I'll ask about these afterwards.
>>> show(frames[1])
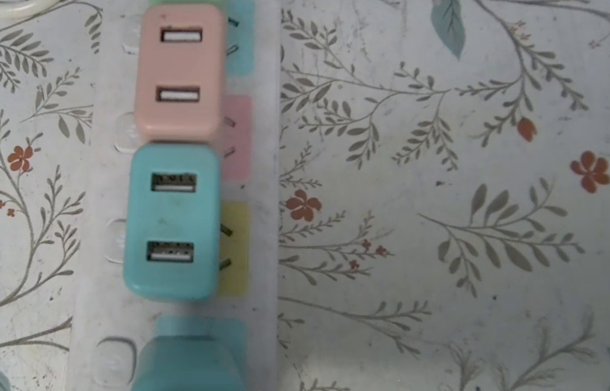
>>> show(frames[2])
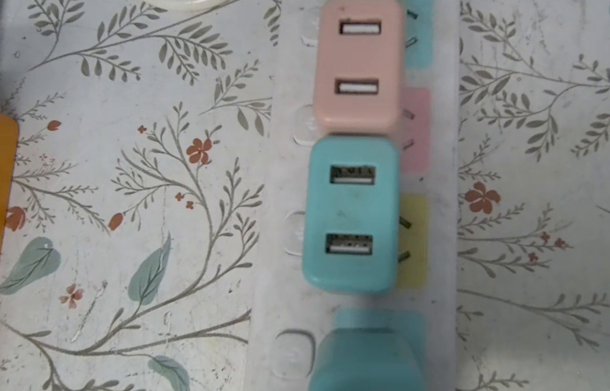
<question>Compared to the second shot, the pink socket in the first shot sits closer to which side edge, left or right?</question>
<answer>left</answer>
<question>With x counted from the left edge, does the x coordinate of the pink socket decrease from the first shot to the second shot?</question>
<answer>no</answer>
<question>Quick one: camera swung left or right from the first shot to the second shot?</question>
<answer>left</answer>
